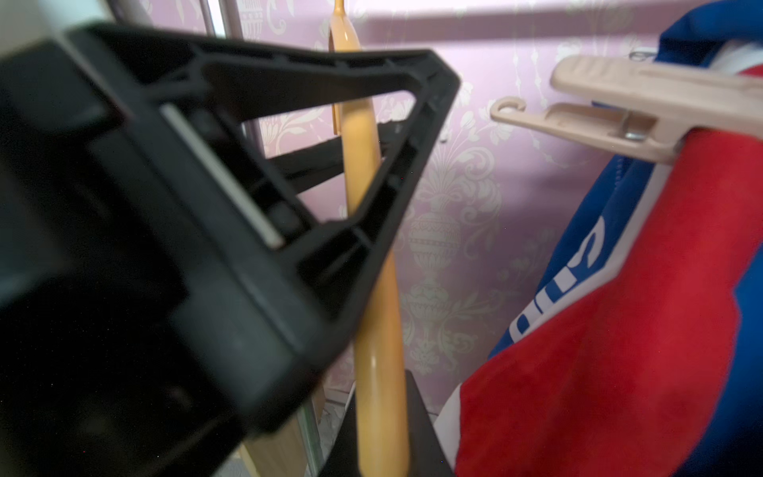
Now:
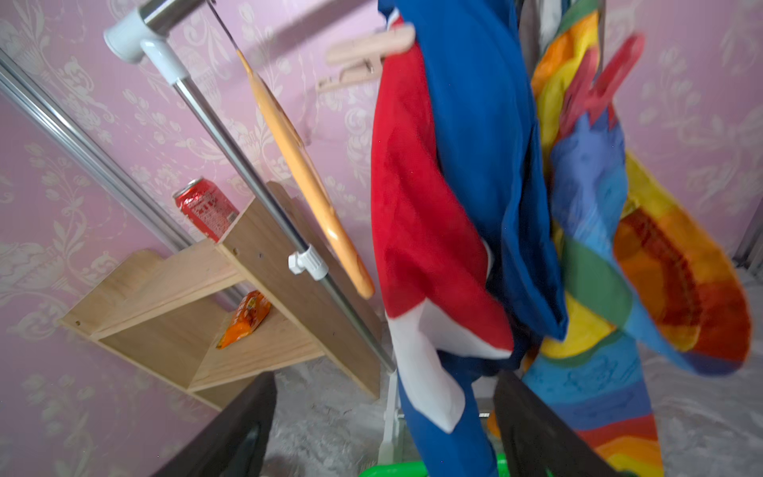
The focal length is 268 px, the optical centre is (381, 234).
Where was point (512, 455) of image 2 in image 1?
on the gripper
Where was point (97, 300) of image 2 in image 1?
out of view
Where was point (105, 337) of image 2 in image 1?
out of view
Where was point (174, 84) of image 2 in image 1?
out of view
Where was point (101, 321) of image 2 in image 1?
out of view
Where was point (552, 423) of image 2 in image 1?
on the gripper
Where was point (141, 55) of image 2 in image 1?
out of view
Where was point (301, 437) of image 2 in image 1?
out of view
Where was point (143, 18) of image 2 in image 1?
out of view
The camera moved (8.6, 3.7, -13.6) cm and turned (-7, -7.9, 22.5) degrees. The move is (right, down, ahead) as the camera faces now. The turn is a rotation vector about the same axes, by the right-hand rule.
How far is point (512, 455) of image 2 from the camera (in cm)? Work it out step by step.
Same point in image 1: it moves with the camera, so can't triangulate
Estimated depth ≈ 8.1 cm
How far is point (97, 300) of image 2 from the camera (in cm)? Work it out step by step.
Same point in image 1: out of view, so can't triangulate
Estimated depth ≈ 52.2 cm
